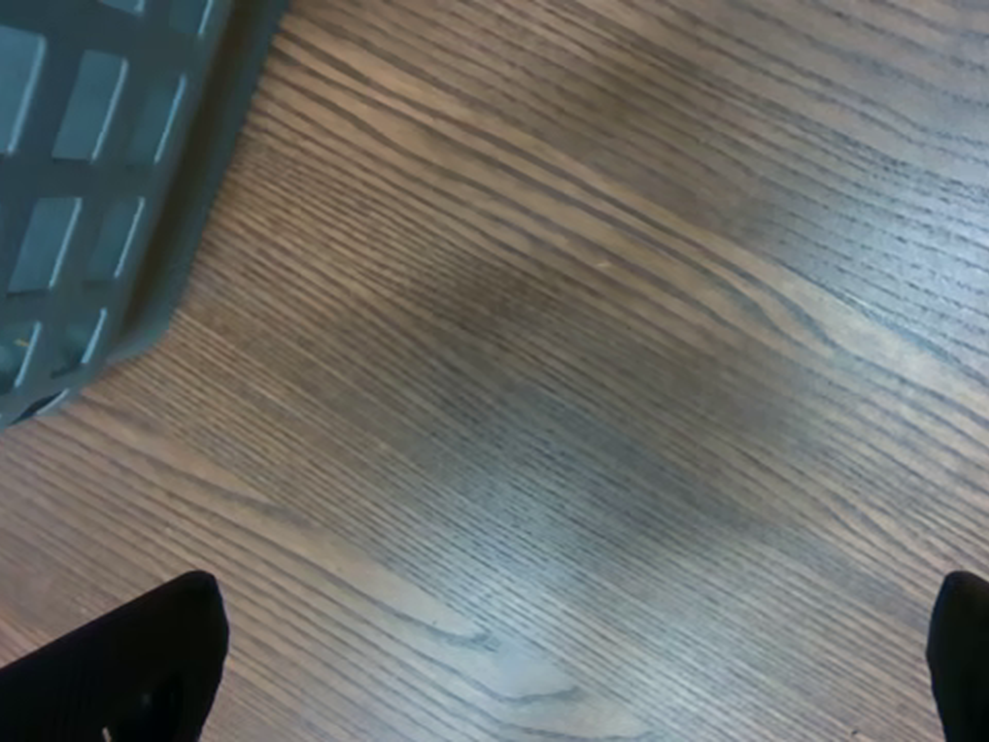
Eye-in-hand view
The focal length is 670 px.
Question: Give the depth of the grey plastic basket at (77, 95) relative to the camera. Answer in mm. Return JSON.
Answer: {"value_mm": 161}

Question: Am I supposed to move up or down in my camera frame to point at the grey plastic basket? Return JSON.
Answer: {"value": "up"}

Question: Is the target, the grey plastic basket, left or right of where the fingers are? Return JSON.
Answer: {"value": "left"}

